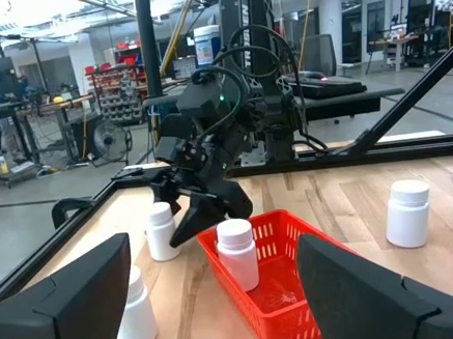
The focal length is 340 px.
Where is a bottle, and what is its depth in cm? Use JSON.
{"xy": [237, 254], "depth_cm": 33.7}
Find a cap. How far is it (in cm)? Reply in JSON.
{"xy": [411, 191], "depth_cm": 36.1}
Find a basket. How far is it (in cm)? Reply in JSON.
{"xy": [277, 297], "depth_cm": 34.1}
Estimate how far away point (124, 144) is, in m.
4.060
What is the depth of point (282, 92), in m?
0.609
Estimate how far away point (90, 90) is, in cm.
449.8
